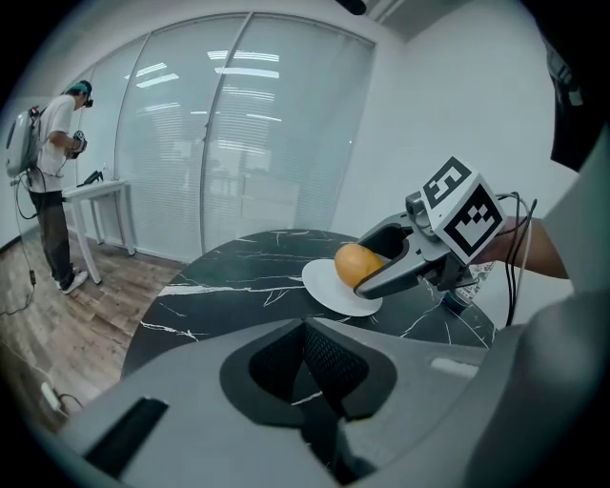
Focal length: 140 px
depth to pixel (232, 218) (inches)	43.3
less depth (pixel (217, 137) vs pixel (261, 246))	pixel (261, 246)
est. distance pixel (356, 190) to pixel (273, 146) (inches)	28.7
